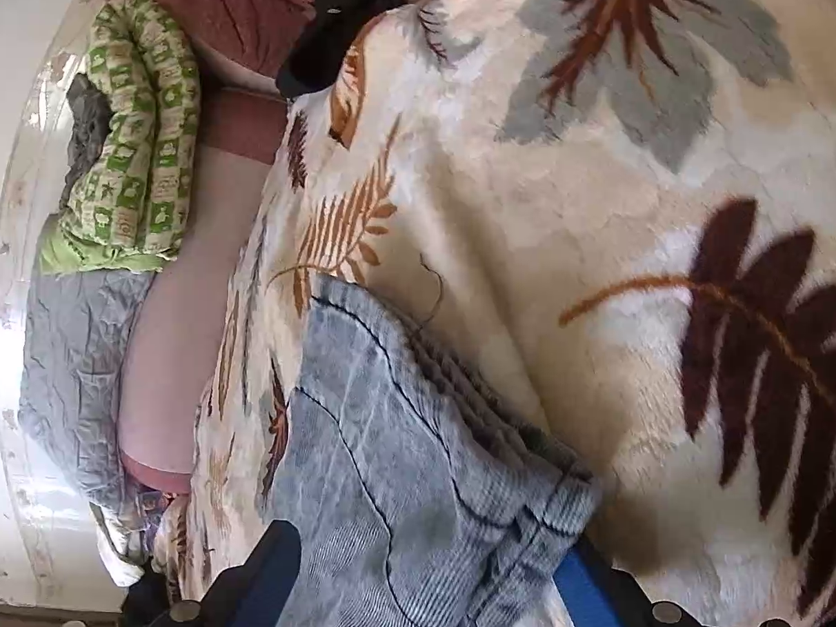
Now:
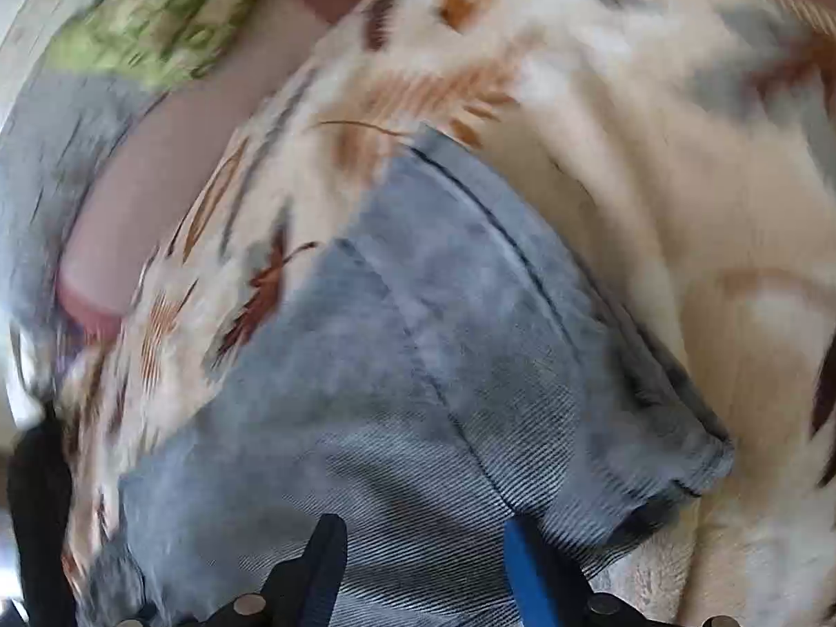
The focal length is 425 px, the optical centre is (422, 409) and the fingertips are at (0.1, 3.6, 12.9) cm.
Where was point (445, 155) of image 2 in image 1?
[337, 295]
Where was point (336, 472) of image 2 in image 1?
[332, 574]
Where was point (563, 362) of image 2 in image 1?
[430, 445]
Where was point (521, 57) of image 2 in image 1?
[390, 157]
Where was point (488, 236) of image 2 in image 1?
[377, 355]
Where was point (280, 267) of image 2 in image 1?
[283, 412]
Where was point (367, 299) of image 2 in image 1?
[328, 428]
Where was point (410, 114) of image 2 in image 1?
[333, 246]
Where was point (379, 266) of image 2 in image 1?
[324, 401]
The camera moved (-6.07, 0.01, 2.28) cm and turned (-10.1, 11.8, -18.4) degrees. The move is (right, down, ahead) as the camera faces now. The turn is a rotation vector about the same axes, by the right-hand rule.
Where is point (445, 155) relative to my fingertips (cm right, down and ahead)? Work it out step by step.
Match in image 1: (337, 295)
Lens distortion: large, but it has little effect on this depth
Without the rotation = (337, 295) rotated by (10.1, -11.8, 18.4) degrees = (292, 162)
Shift in x = 292 - 445 = -153 px
Pixels from centre = 292 - 422 = -130 px
Depth = (focal length * move right - pixels from centre * move ahead) / shift = (425 * (-6.07) - (-130) * 2.28) / (-153) = (-2579.75 - (-296.4)) / (-153) = -2283.35 / (-153) = 14.9 cm
Right of the camera: about 1.0 cm
Down from the camera: about -10.3 cm
From the fingertips = (right, down, depth) - fingertips = (1.0, -10.3, 14.9) - (0.1, 3.6, 12.9) = (0.9, -13.9, 2.0) cm
If I closed now, would that point be between the fingertips? no
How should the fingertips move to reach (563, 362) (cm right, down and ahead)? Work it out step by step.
Match in image 1: (430, 445)
Lens distortion: small
Without the rotation = (430, 445) rotated by (10.1, -11.8, 18.4) degrees = (343, 357)
Shift in x = 343 - 563 = -220 px
Pixels from centre = 343 - 422 = -79 px
Depth = (focal length * move right - pixels from centre * move ahead) / shift = (425 * (-6.07) - (-79) * 2.28) / (-220) = (-2579.75 - (-180.12)) / (-220) = -2399.63 / (-220) = 10.9 cm
Right of the camera: about 3.8 cm
Down from the camera: about -1.3 cm
From the fingertips = (right, down, depth) - fingertips = (3.8, -1.3, 10.9) - (0.1, 3.6, 12.9) = (3.7, -4.9, -2.0) cm
If I closed now, would that point be between the fingertips? no
